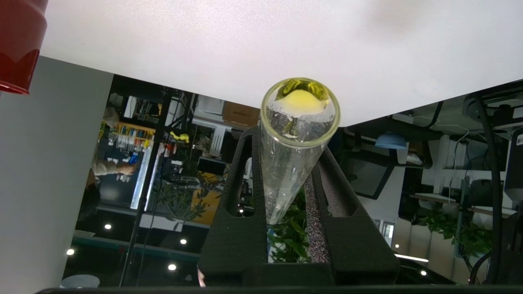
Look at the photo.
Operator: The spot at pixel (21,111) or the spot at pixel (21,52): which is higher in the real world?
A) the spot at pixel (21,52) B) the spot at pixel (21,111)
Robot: B
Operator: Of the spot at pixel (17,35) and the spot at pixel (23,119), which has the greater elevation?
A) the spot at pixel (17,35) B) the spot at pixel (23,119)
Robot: B
